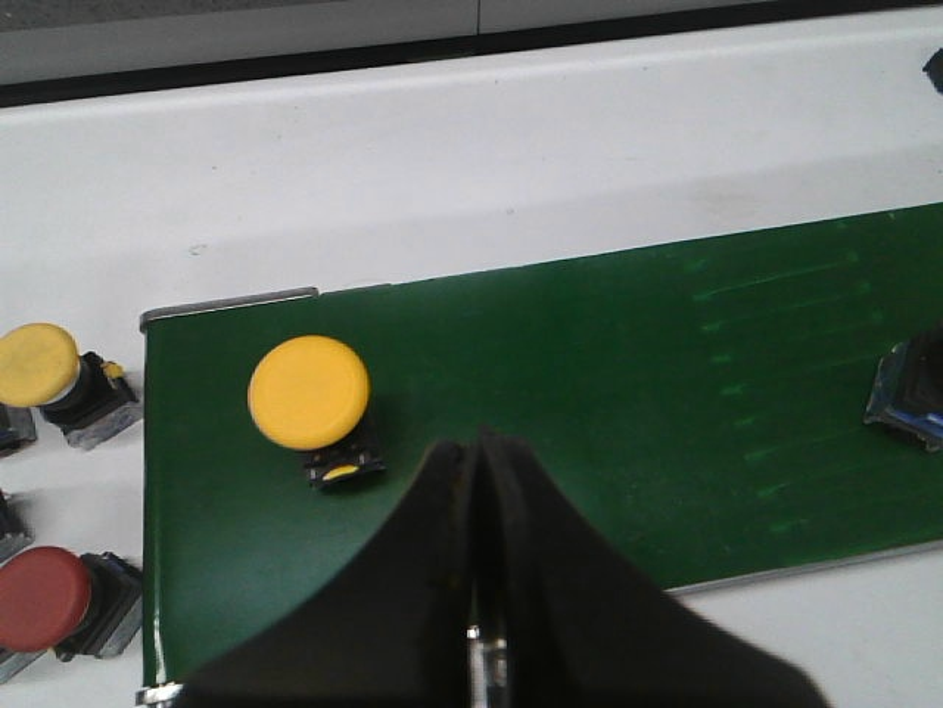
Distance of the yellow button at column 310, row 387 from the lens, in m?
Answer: 0.266 metres
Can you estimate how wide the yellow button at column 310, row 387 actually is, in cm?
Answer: 4.4 centimetres
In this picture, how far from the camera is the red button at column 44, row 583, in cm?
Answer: 27.6 centimetres
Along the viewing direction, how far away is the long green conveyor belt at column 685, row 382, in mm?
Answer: 315 millimetres
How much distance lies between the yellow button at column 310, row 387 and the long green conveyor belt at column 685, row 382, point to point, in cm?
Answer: 16.0 centimetres
